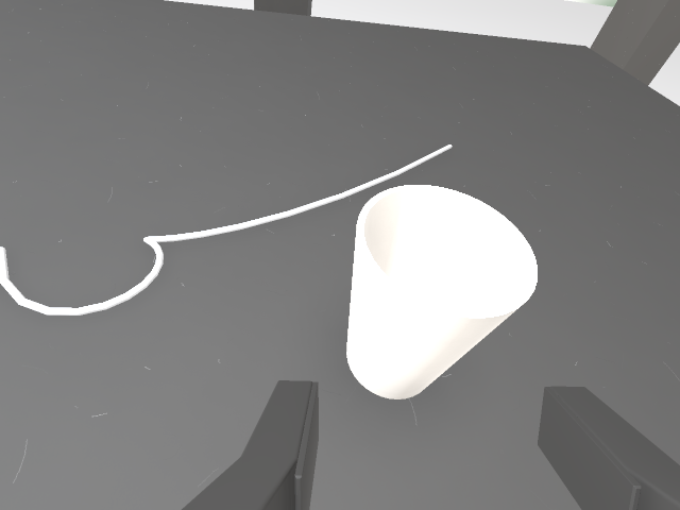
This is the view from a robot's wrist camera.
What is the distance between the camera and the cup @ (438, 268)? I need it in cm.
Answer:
20.7 cm.
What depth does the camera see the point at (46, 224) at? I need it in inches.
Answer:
10.1 in.
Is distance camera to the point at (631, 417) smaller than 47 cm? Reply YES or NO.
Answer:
YES.
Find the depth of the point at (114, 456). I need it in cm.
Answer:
17.2 cm.
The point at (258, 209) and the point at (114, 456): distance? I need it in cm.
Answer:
18.0 cm.
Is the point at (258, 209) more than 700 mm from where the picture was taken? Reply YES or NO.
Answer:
NO.
